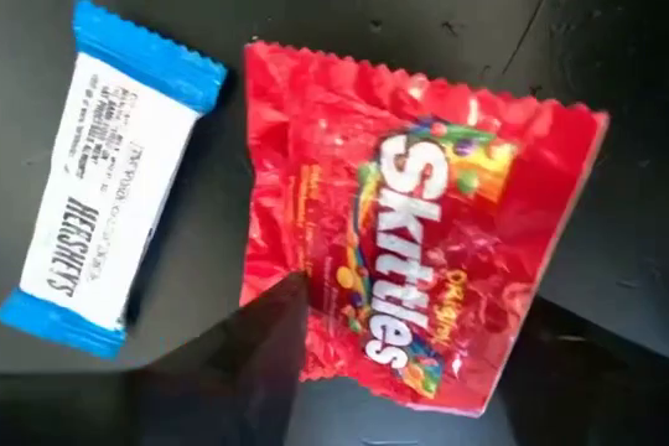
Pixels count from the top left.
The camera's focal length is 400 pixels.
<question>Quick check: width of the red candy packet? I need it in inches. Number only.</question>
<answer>2.4</answer>
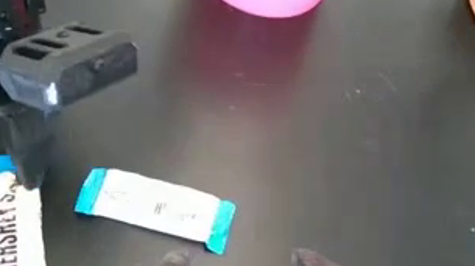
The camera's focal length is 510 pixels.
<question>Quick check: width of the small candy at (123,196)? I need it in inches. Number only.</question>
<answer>1.2</answer>
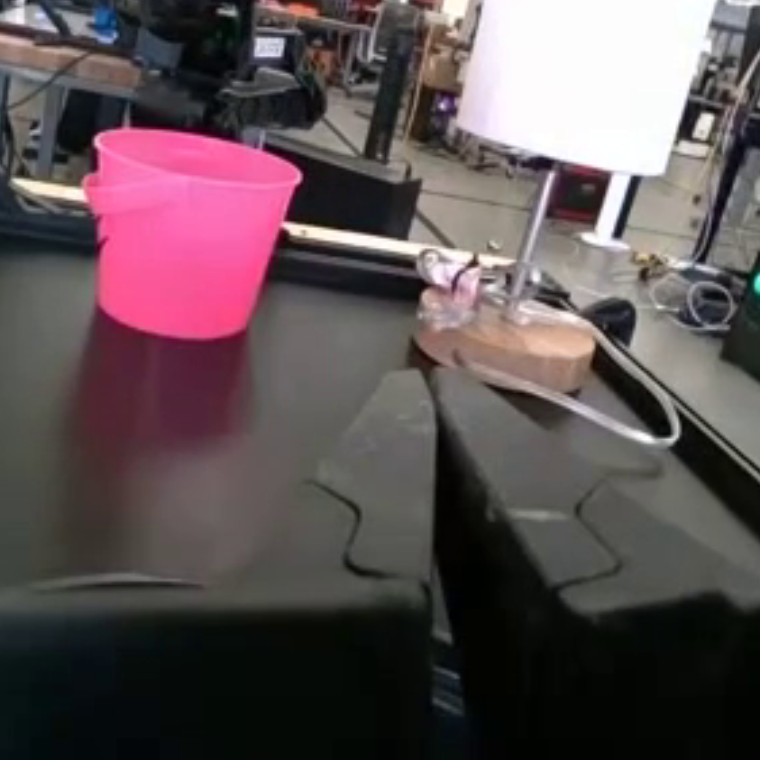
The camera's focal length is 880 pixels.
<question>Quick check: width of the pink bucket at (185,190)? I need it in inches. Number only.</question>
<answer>4.8</answer>
